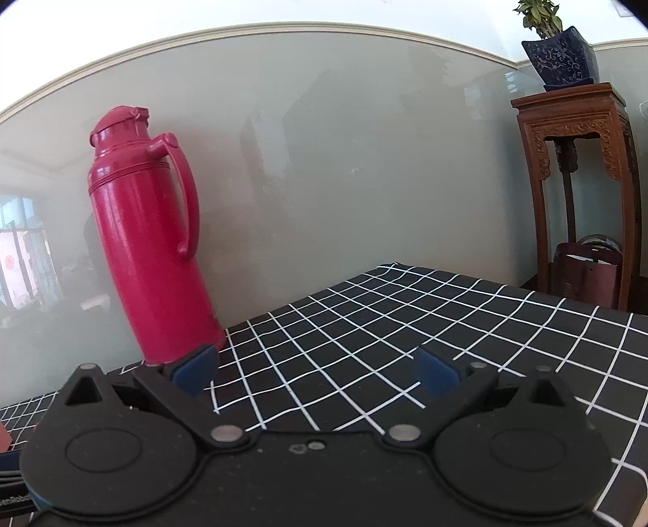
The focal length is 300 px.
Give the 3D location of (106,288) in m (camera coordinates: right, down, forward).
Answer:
(-0.355, 0.021, 0.418)

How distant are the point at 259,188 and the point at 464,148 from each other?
0.543m

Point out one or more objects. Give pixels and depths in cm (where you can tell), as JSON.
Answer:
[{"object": "wooden plant stand", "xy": [569, 196], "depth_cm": 71.4}, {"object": "blue pot", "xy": [561, 61]}]

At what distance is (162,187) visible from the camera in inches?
13.55

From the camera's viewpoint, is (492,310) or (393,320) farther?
(393,320)

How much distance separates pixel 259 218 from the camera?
50.5 centimetres

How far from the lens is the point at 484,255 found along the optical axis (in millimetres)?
739

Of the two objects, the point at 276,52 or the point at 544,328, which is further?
the point at 276,52

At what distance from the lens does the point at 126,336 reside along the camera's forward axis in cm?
43.8

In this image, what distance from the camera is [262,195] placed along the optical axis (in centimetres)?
50.2

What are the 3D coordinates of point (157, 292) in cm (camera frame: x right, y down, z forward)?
(-20.6, 2.2, 35.0)

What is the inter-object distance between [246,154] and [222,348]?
1.055 ft

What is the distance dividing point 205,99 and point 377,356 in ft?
1.602

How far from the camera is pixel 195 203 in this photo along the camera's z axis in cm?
34.8

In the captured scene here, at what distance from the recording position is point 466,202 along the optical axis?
0.687 meters

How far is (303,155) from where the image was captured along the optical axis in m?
0.519

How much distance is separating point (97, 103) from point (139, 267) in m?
0.333

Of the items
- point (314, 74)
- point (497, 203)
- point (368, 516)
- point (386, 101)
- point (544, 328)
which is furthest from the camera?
point (497, 203)
